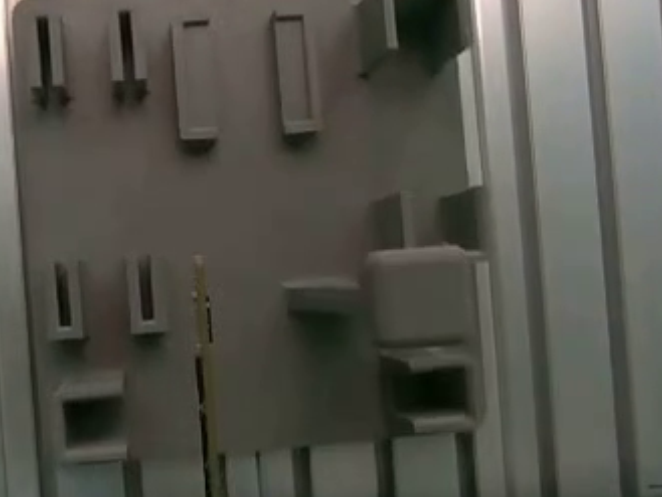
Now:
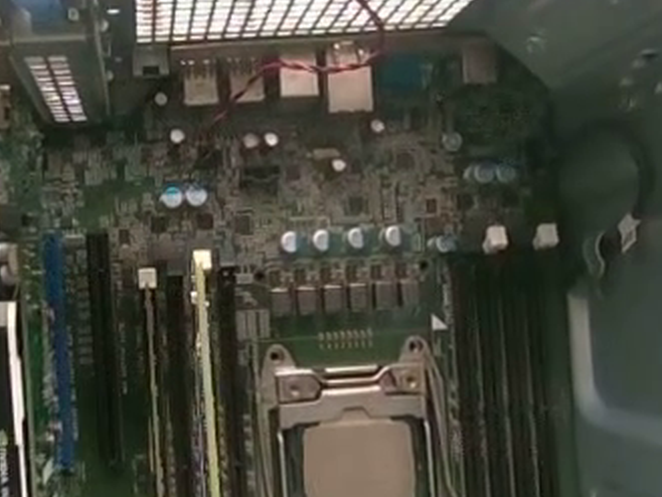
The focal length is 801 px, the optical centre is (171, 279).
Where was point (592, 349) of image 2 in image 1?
out of view
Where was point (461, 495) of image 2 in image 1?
out of view
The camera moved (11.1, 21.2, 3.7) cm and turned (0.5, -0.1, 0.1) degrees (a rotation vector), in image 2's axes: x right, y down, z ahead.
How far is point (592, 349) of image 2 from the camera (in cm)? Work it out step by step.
In image 1: out of view, so can't triangulate
Depth by eye ≈ 31.4 cm
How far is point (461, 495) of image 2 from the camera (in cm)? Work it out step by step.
In image 1: out of view, so can't triangulate
Depth by eye ≈ 31.8 cm
